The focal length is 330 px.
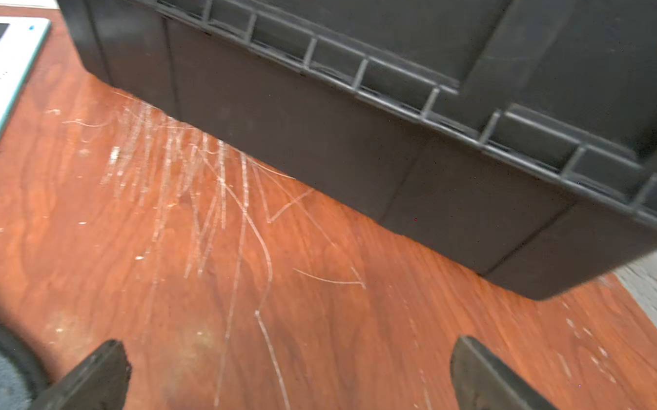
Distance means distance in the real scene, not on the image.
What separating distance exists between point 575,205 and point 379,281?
0.101 meters

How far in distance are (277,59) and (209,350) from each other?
0.138 m

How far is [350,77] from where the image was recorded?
0.149 meters

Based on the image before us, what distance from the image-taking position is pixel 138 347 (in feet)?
0.513

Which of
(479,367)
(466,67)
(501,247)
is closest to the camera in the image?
(479,367)

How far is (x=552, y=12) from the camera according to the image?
0.111 metres

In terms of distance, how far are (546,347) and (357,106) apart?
17.0cm

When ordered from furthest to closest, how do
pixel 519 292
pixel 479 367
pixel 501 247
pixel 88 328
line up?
pixel 519 292 → pixel 501 247 → pixel 88 328 → pixel 479 367

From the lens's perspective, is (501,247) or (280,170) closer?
(501,247)

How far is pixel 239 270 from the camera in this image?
188 millimetres

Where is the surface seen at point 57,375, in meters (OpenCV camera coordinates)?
(-0.123, 0.072, 0.143)

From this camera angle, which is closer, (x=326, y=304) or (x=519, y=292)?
(x=326, y=304)

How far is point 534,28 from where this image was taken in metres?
0.116

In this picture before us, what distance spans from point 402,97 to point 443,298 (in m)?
0.117

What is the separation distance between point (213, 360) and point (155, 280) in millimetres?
51

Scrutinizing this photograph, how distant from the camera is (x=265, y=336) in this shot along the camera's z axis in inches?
6.84

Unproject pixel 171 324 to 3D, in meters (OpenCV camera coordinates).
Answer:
(-0.081, 0.056, 0.165)

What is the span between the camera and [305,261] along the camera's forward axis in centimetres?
19.9

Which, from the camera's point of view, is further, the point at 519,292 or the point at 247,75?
the point at 519,292

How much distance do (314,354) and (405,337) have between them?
5.1 centimetres

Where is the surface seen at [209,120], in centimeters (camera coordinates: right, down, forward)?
(-8.7, -5.7, 22.5)

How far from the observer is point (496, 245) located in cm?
20.0

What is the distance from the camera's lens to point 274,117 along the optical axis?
0.196m
